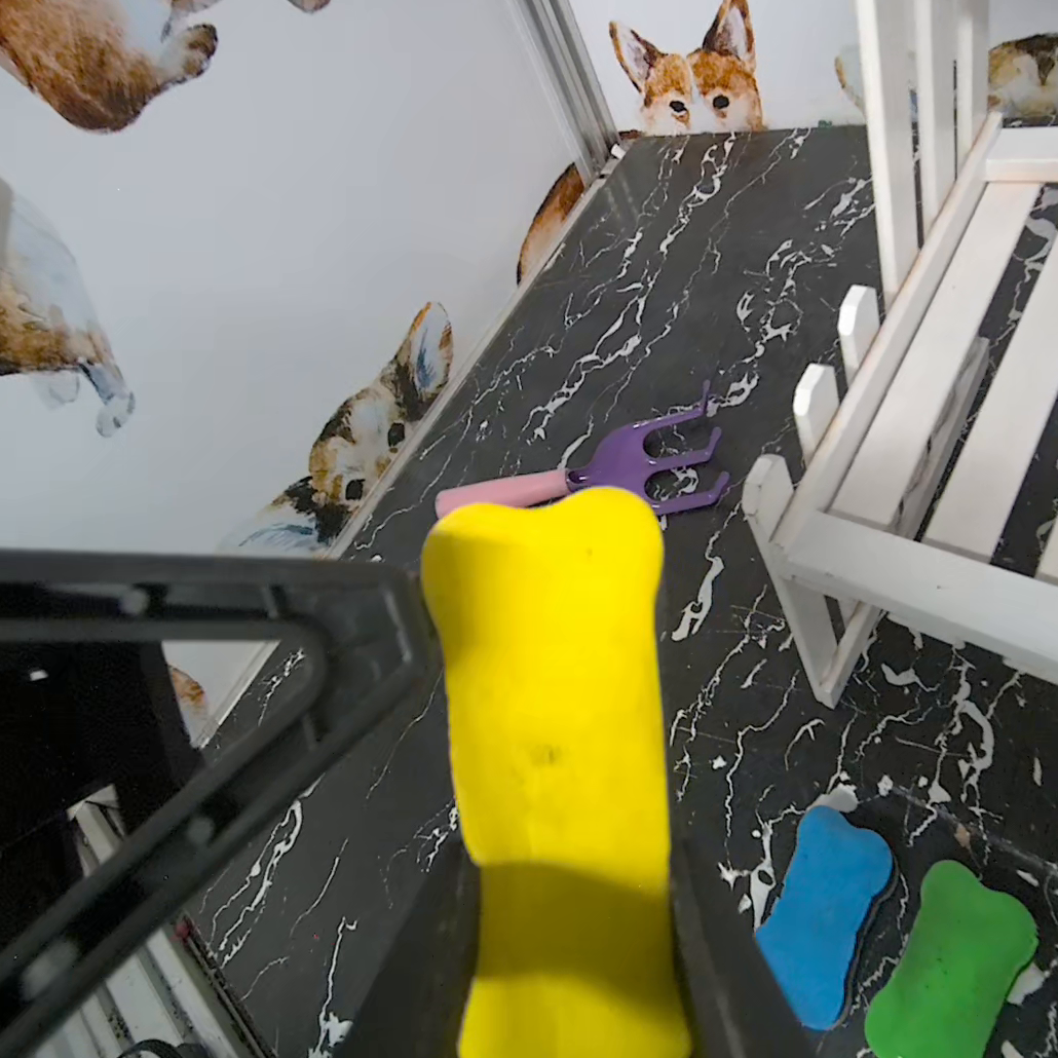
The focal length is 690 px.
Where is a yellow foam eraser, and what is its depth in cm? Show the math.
Pixel: (542, 581)
Edges: (457, 798), (667, 786)
Size in pixels = sqrt((667 - 457)^2 + (798 - 786)^2) = 210 px
Actual size: about 2.6 cm
Depth = focal length * actual size / size in pixels = 690 * 2.6 / 210 = 8.5 cm
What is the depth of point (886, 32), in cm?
20.2
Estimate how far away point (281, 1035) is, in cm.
36.0
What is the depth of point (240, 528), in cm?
57.0
